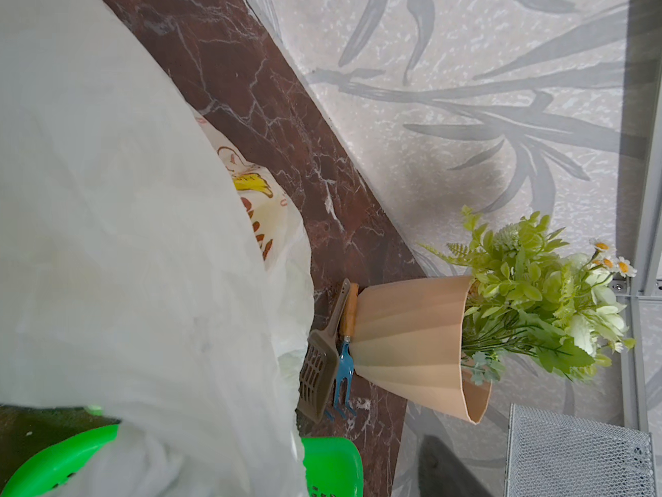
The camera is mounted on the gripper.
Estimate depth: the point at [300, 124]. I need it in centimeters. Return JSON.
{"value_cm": 49.0}

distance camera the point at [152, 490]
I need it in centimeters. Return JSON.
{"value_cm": 7.2}

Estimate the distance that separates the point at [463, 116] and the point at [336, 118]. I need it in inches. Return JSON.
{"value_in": 7.6}

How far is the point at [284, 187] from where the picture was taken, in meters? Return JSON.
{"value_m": 0.457}

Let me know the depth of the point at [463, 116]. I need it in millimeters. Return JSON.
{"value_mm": 533}

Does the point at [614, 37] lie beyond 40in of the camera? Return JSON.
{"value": false}

